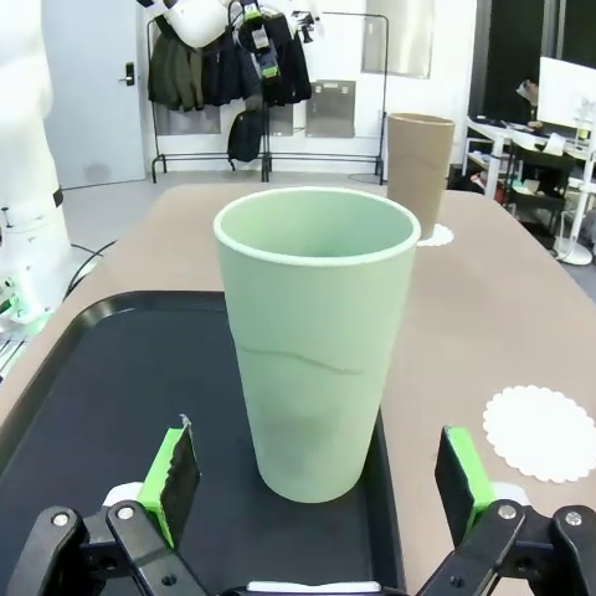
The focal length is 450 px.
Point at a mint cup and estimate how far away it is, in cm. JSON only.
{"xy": [317, 261], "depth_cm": 15.1}
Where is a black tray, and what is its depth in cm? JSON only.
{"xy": [145, 359], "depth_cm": 35.4}
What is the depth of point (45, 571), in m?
0.068
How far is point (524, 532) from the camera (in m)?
0.088
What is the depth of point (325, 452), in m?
0.216
